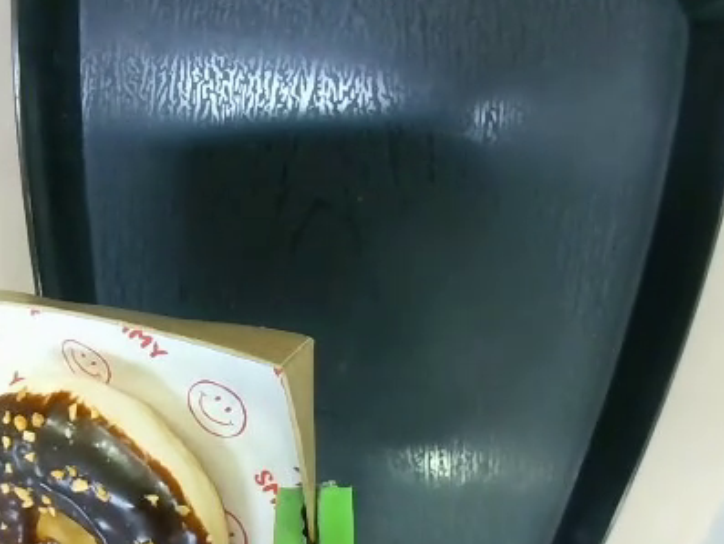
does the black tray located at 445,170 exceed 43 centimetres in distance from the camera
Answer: No
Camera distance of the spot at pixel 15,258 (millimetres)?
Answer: 303 millimetres
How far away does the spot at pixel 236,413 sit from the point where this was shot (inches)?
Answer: 5.5 inches
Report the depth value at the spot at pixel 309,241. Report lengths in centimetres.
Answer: 28.4 centimetres
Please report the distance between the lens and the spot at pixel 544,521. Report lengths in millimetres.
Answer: 339 millimetres
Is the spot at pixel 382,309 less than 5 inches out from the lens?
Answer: No
